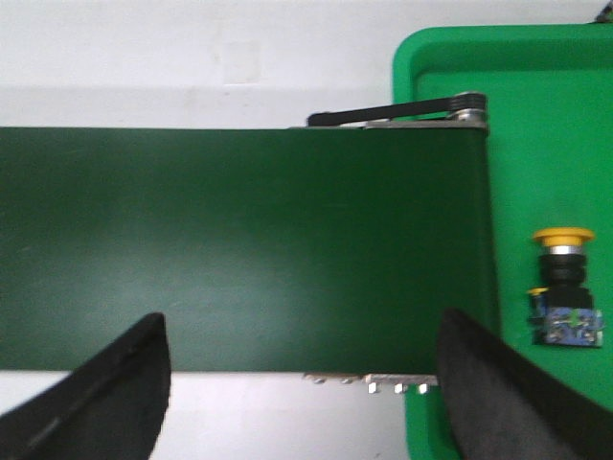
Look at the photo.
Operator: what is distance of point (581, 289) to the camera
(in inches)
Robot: Around 12.2 in.
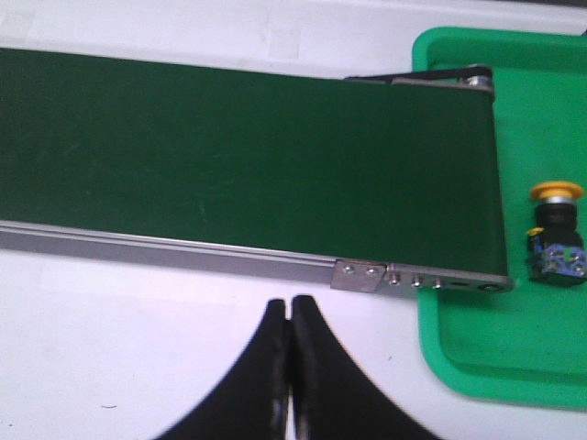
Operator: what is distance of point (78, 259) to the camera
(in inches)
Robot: Around 14.3 in.
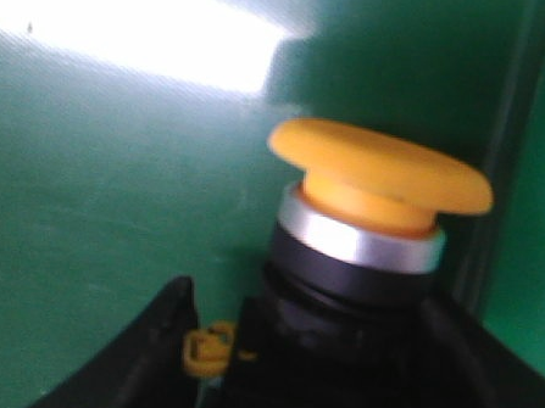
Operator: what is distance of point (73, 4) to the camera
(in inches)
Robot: Around 5.6 in.
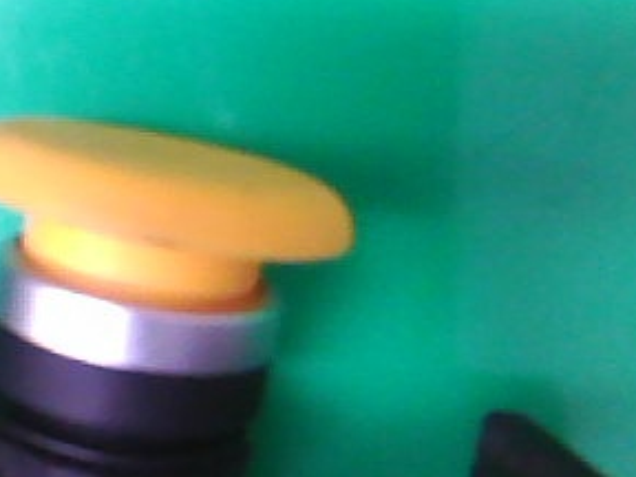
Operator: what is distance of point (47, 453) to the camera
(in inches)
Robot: Around 4.0 in.
